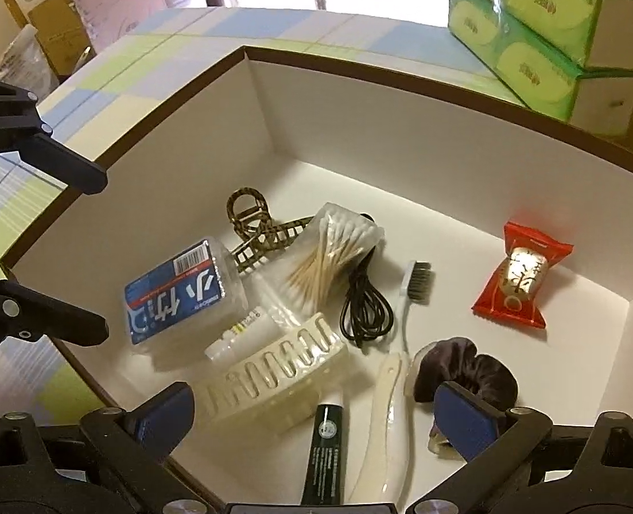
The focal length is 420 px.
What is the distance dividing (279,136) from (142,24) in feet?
1.93

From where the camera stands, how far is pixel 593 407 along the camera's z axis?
217 mm

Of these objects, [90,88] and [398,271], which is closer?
[398,271]

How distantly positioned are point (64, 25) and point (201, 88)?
1169mm

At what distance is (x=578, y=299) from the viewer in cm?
26.0

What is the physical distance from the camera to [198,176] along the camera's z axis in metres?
0.33

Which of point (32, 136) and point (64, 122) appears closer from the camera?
point (32, 136)

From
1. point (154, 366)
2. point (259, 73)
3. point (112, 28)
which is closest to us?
point (154, 366)

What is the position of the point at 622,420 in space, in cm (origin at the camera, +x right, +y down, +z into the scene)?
(7.1, 3.6, 7.4)

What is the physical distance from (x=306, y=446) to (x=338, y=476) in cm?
2.8

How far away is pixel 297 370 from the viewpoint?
0.23 m

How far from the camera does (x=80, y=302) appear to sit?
0.28 meters

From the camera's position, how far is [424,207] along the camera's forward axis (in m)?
0.33

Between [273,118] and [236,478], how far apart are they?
0.939ft

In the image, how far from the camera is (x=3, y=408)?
0.917ft

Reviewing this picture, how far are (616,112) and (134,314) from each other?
1.483ft

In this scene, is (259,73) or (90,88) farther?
(90,88)

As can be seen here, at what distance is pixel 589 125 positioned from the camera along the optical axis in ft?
1.08

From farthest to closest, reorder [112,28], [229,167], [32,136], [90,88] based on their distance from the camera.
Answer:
1. [112,28]
2. [90,88]
3. [229,167]
4. [32,136]

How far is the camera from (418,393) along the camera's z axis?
22.6 cm

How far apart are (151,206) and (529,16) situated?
0.38 meters

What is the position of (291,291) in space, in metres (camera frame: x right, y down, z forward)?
(-0.017, 0.023, 0.286)

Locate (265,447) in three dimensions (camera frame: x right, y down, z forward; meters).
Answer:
(-0.031, 0.115, 0.241)
